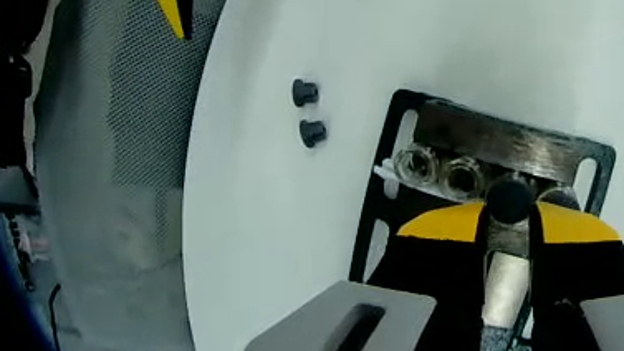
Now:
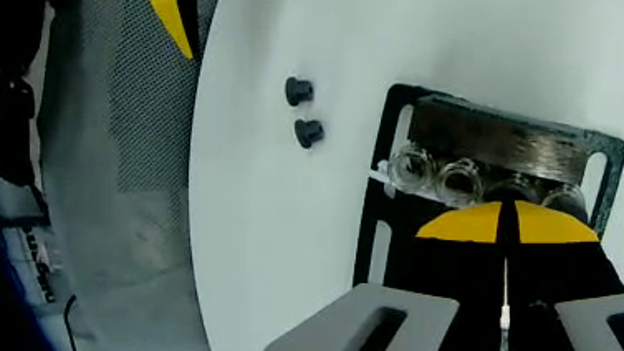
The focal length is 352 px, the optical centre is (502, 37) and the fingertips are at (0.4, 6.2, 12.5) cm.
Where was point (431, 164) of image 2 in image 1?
[434, 161]
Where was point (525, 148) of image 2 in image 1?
[522, 148]
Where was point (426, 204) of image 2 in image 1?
[428, 200]
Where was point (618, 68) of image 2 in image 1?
[607, 78]
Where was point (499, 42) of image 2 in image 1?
[496, 50]
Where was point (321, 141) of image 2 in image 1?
[325, 141]
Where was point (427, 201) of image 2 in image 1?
[430, 196]
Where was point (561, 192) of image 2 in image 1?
[555, 189]
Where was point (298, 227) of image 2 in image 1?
[296, 226]
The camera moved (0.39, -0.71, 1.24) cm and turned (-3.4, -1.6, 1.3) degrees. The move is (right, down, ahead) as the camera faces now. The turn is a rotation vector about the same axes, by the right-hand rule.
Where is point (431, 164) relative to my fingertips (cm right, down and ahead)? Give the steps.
Same point in image 1: (434, 161)
Lens distortion: small
Without the rotation = (434, 161) rotated by (3.4, 1.6, -1.3) degrees = (448, 139)
Shift in y = 139 - 164 = -25 px
Pixels from centre = 139 - 37 = 102 px
Depth = (focal length * move down - pixels from centre * move ahead) / shift = (352 * (-0.71) - 102 * 1.24) / (-25) = (-249.92 - 126.48) / (-25) = -376.4 / (-25) = 15.1 cm
Right of the camera: about -3.2 cm
Down from the camera: about 5.8 cm
Offset = (right, down, depth) - fingertips = (-3.2, 5.8, 15.1) - (0.4, 6.2, 12.5) = (-3.6, -0.4, 2.6) cm
Is that point where the fingertips would close? no
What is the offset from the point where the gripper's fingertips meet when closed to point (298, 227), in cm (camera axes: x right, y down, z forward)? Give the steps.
Same point in image 1: (296, 226)
Lens distortion: large, but it has little effect on this depth
Without the rotation = (296, 226) rotated by (3.4, 1.6, -1.3) degrees = (319, 202)
Shift in y = 202 - 227 = -25 px
Pixels from centre = 202 - 37 = 165 px
Depth = (focal length * move down - pixels from centre * move ahead) / shift = (352 * (-0.71) - 165 * 1.24) / (-25) = (-249.92 - 204.6) / (-25) = -454.52 / (-25) = 18.2 cm
Right of the camera: about -13.7 cm
Down from the camera: about 12.8 cm
Offset = (right, down, depth) - fingertips = (-13.7, 12.8, 18.2) - (0.4, 6.2, 12.5) = (-14.1, 6.6, 5.7) cm
Is that point where the fingertips would close? no
